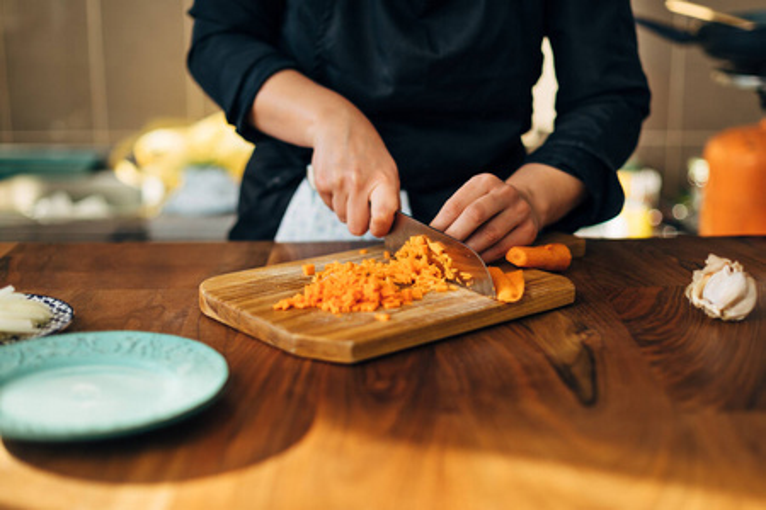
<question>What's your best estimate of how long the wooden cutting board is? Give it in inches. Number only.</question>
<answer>12.7</answer>
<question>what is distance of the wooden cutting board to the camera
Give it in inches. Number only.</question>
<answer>40.5</answer>
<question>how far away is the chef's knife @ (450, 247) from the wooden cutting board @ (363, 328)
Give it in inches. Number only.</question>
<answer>6.9</answer>
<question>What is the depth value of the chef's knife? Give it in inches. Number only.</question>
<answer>46.0</answer>
